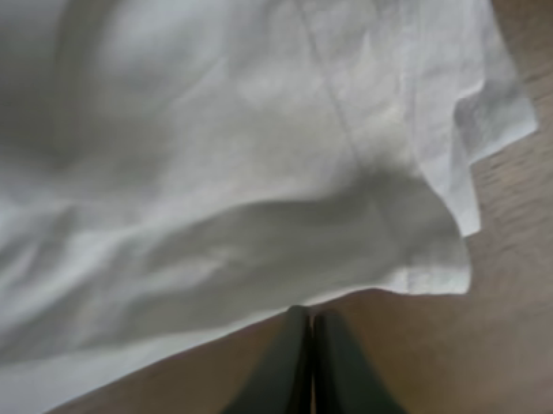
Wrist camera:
Compared with the fingertips, the white cloth at 199,102 sits off to the side by 4 cm left.
Ignoring sideways offset, the white cloth at 199,102 is ahead of the fingertips along the gripper's axis by 7 cm.
In the wrist view, the vertical jog that puts the tool tip in line with the white cloth at 199,102 is 3 cm up.
